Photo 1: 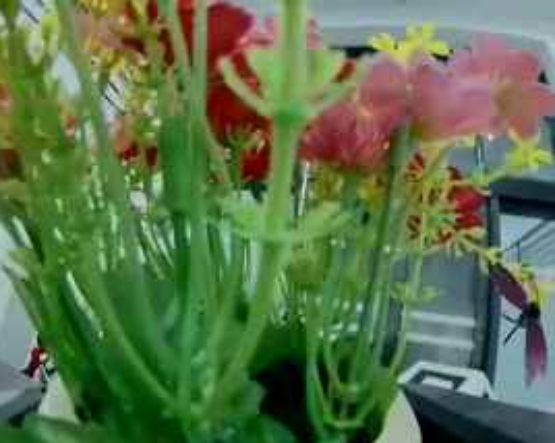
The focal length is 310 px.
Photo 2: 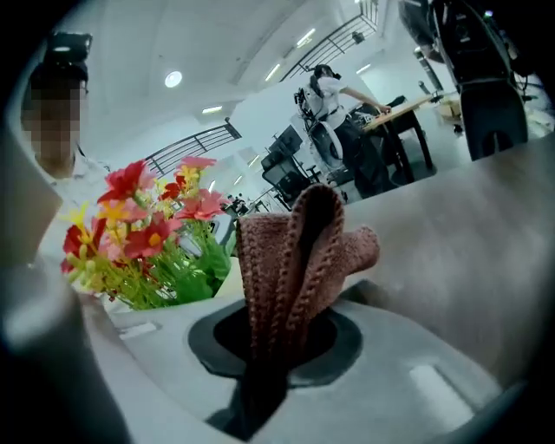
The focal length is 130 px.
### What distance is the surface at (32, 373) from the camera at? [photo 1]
1.80 m

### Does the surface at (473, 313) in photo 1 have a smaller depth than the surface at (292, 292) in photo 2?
no

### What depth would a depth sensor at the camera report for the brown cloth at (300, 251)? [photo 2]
0.06 m

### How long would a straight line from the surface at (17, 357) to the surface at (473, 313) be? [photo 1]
3.87 m

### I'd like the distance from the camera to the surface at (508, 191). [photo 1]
2.49 m

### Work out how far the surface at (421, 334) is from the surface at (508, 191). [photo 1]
1.44 m

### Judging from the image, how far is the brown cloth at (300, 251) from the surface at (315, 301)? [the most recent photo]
0.03 m

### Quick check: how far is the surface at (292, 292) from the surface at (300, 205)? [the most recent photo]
0.04 m

